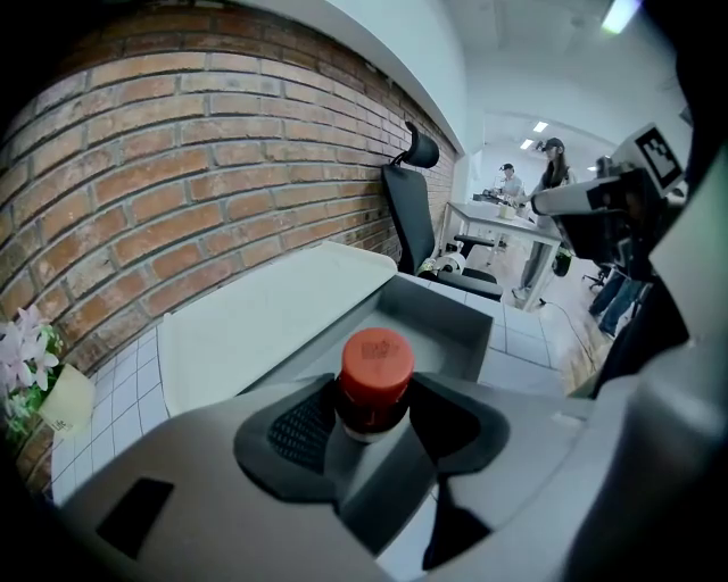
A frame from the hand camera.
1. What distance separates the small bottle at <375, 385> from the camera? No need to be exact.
3 inches
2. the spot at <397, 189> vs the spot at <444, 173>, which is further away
The spot at <444, 173>
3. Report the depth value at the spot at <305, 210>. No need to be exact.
18 inches
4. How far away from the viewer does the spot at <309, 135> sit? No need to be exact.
15 inches
